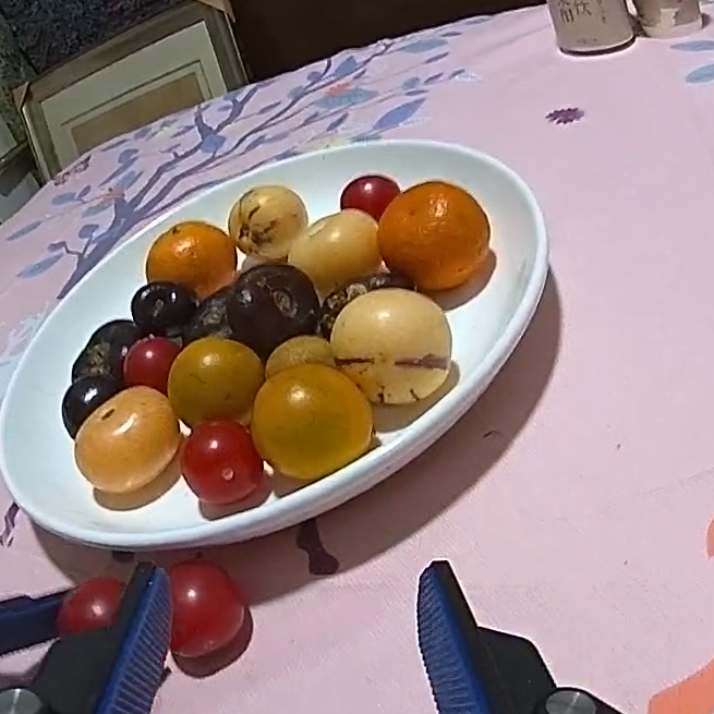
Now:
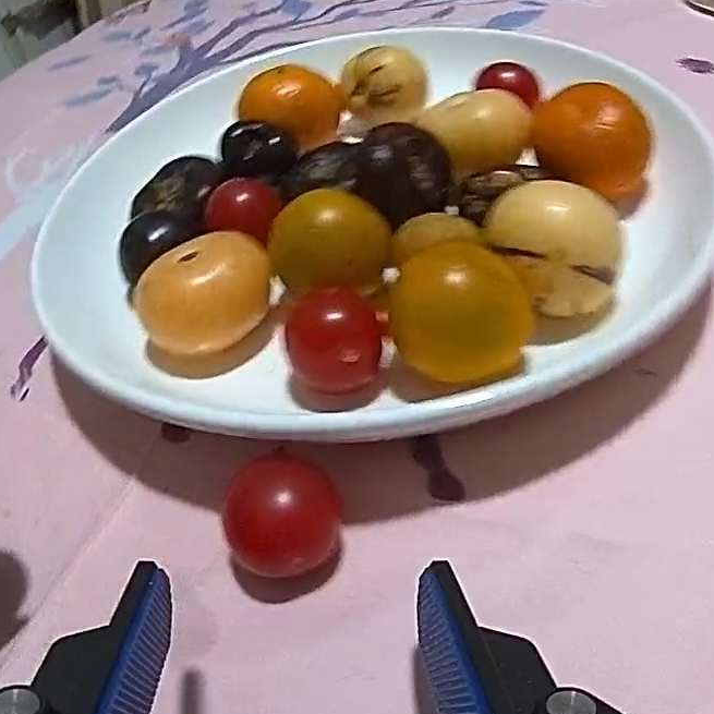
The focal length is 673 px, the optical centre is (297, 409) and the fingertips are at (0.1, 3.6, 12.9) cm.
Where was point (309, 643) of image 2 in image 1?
[229, 702]
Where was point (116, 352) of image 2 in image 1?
[69, 498]
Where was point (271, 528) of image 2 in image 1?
[186, 620]
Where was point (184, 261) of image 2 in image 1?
[105, 418]
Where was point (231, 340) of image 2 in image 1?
[153, 474]
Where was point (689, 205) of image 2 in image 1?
[518, 272]
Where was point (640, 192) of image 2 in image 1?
[488, 265]
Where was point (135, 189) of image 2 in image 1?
[74, 356]
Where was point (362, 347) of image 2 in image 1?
[237, 465]
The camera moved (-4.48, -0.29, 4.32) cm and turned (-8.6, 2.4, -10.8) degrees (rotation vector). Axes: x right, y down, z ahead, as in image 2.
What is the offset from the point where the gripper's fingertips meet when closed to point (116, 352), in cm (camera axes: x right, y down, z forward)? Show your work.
Same point in image 1: (69, 498)
Lens distortion: too large to triangulate
Depth ~ 21.1 cm
Right of the camera = (x - centre x) * depth / focal length = (116 - 297) * 21.1 / 673 = -5.7 cm
Down from the camera = (y - centre y) * depth / focal length = (352 - 409) * 21.1 / 673 = -1.8 cm
From the fingertips = (right, down, depth) - fingertips = (-5.7, -1.8, 21.1) - (0.1, 3.6, 12.9) = (-5.8, -5.4, 8.2) cm
Would closing now pinch that exact spot? no
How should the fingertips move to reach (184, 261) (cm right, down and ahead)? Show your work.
Same point in image 1: (105, 418)
Lens distortion: small
Without the rotation = (105, 418) rotated by (8.6, -2.4, 10.8) degrees = (83, 276)
Parallax in x = 83 - 184 = -101 px
Pixels from centre = 83 - 297 = -214 px
Depth = (focal length * move right - pixels from centre * move ahead) / parallax = (673 * (-4.48) - (-214) * 4.32) / (-101) = (-3015.04 - (-924.48)) / (-101) = -2090.56 / (-101) = 20.7 cm
Right of the camera ~ -3.6 cm
Down from the camera ~ -4.7 cm
From the fingertips = (right, down, depth) - fingertips = (-3.6, -4.7, 20.7) - (0.1, 3.6, 12.9) = (-3.7, -8.3, 7.8) cm
Would closing now pinch that exact spot? no
